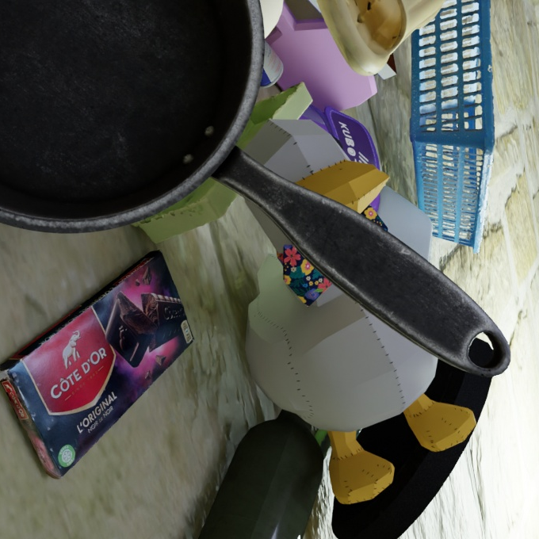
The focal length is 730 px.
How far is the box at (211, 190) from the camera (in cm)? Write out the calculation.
Edge pixels: (155, 243), (308, 91)
Real size ≈ 15.8 cm
Size in pixels = √((308 - 155)² + (243 - 91)²) = 216 px
Distance = focal length × real size / size in pixels = 730 × 15.8 / 216 = 53.4 cm
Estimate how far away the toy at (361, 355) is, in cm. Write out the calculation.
Edge pixels: (286, 120), (375, 498)
Real size ≈ 27.5 cm
Size in pixels = √((375 - 286)² + (498 - 120)²) = 388 px
Distance = focal length × real size / size in pixels = 730 × 27.5 / 388 = 51.7 cm
